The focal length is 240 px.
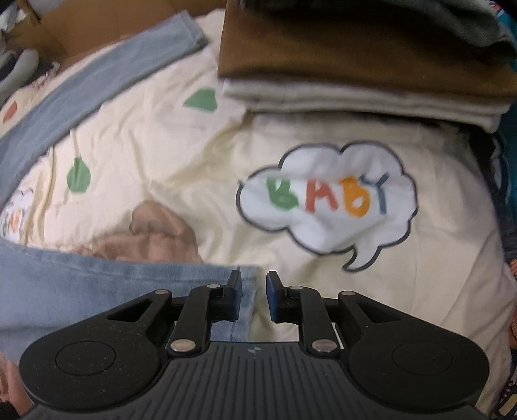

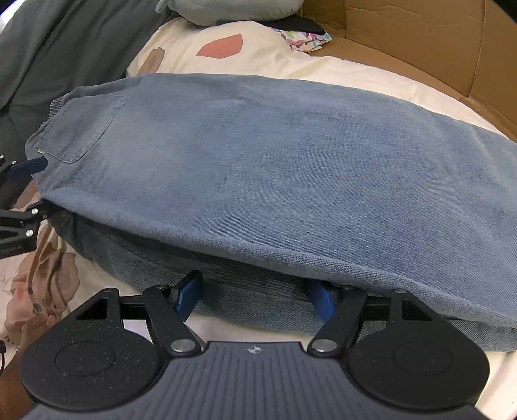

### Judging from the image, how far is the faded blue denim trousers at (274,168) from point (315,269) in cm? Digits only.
10.9

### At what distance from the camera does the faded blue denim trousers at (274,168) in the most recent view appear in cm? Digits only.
19.0

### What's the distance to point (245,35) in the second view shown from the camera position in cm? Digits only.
30.2

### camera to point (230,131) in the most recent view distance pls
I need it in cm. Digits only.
22.3

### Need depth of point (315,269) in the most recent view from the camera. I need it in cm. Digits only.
10.3

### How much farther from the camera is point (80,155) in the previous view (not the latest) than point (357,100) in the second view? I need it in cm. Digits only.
6.6

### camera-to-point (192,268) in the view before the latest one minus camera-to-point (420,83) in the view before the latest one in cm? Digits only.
7.2

